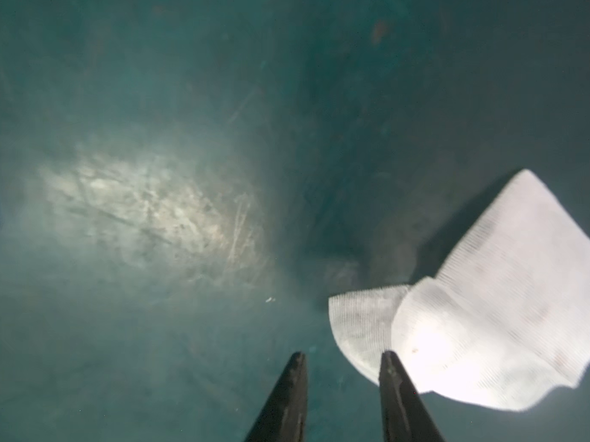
Report fingertip-to-white cloth located at (519, 312) range. Round it.
Answer:
7 cm from the fingertips.
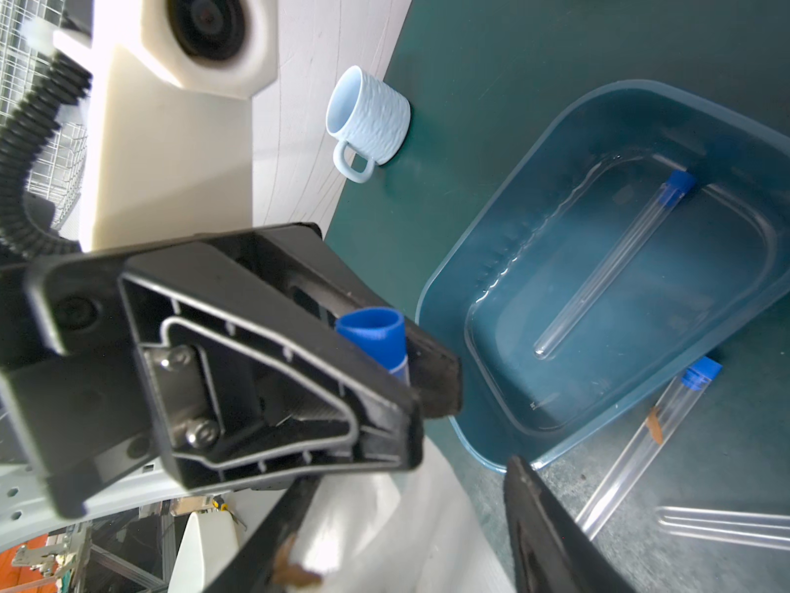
Report fingertip-to-blue tub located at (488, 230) range. Round it.
Answer:
22 cm from the fingertips.
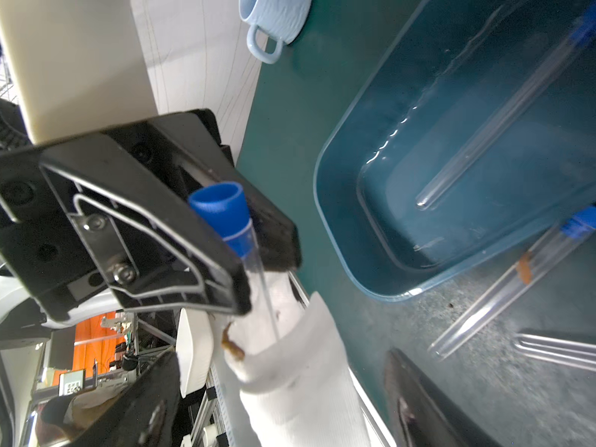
Report fingertip-to-blue tray located at (337, 165) range. Round it.
Answer:
23 cm from the fingertips.
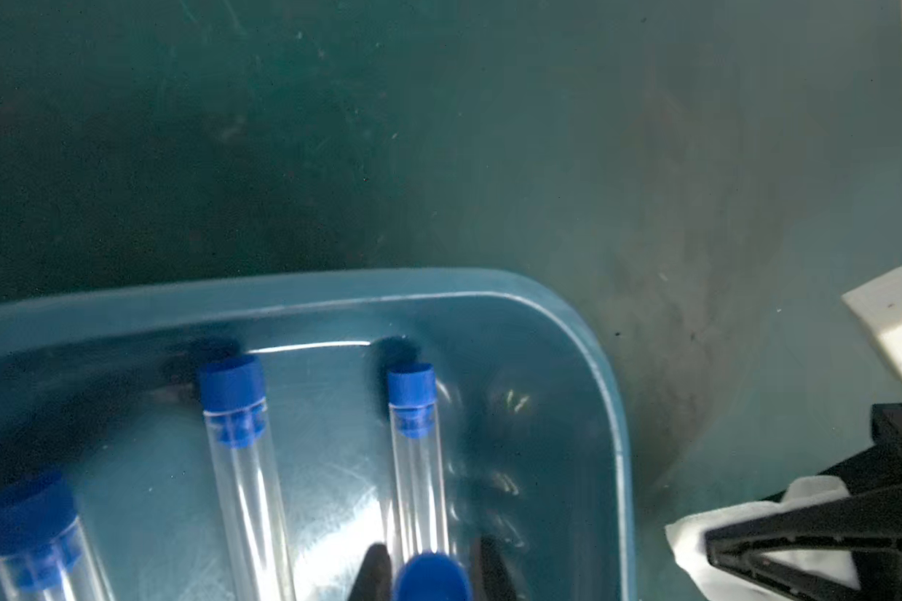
Report fingertip-to-blue tray located at (605, 371) range. Round it.
Answer:
6 cm from the fingertips.
